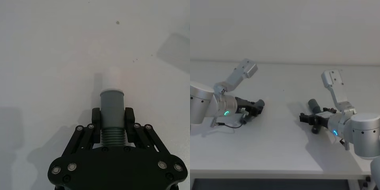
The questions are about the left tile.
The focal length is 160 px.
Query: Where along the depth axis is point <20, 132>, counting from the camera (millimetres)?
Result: approx. 174 mm
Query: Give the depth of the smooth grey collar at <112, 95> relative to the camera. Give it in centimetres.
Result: approx. 16.6 cm
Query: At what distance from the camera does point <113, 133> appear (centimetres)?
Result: approx. 15.3 cm
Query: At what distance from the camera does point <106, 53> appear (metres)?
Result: approx. 0.214 m
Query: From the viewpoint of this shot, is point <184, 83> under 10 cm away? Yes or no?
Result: no
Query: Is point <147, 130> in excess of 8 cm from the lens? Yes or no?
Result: yes
